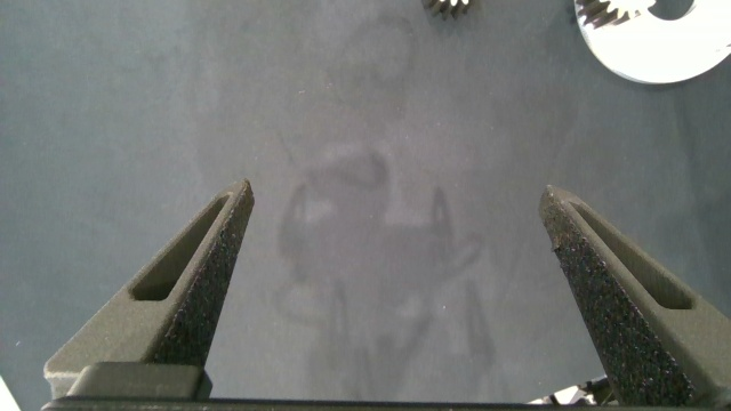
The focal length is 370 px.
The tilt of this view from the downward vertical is 9 deg.
